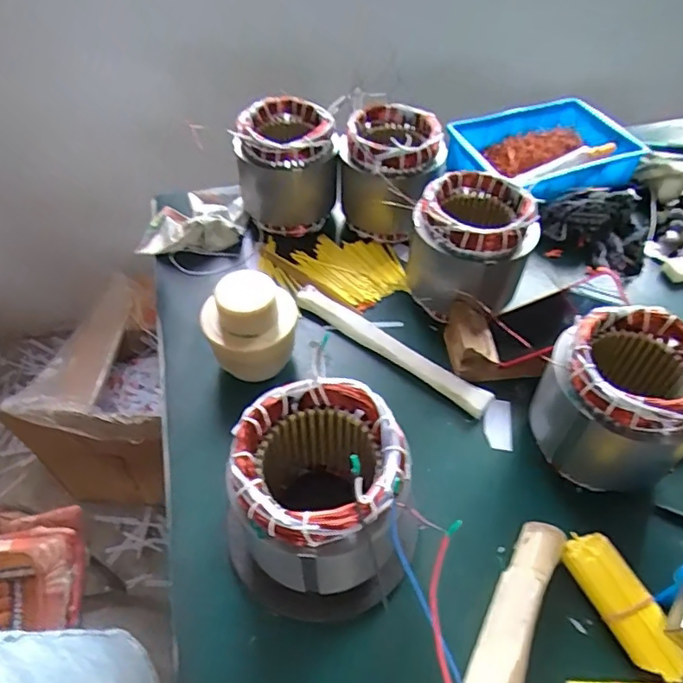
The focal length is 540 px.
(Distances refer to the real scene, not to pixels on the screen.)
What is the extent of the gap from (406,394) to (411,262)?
189 millimetres

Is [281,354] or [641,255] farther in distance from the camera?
[641,255]

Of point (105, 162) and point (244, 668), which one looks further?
point (105, 162)

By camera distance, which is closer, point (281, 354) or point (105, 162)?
point (281, 354)

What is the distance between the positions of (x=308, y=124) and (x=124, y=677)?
72.1cm

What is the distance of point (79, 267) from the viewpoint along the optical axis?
1524 mm

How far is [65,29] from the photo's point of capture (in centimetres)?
123.0

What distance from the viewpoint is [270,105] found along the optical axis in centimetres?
77.8

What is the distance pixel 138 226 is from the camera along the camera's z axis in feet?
4.673

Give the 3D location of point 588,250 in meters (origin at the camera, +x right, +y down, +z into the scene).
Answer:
(0.380, -0.141, 0.833)

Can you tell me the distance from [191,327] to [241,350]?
7.26 inches

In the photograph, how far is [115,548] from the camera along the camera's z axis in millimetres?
1239

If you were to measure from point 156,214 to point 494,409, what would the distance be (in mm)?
588

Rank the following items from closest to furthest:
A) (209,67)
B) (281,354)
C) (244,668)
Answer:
1. (244,668)
2. (281,354)
3. (209,67)

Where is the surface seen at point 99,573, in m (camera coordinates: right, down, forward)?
(-0.482, 0.463, 1.079)

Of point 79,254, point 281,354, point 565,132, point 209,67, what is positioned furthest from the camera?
point 79,254

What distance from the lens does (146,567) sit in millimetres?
1227

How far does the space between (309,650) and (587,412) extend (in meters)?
0.344

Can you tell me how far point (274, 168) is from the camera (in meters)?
0.749

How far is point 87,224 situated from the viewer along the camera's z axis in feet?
4.845

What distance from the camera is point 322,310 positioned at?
2.417ft

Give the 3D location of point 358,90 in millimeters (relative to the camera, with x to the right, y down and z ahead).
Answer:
(24, -352, 757)

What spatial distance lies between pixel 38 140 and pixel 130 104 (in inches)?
13.98
